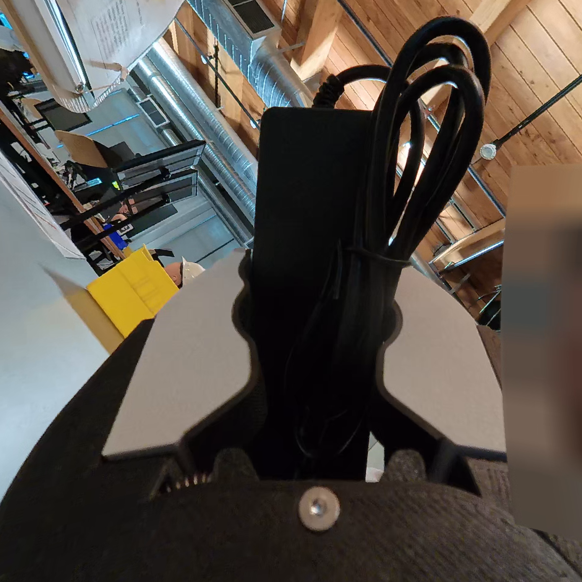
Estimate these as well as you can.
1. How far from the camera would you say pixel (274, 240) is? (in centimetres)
11.5
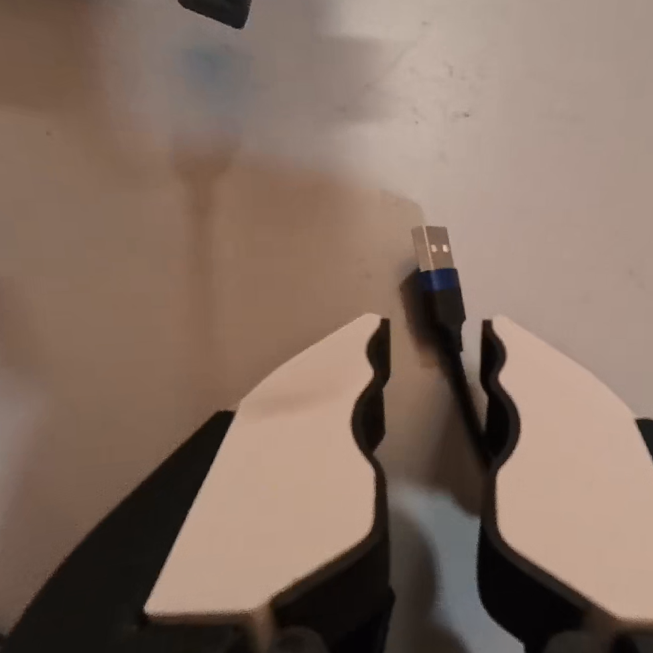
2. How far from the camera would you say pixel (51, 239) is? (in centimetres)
15.8
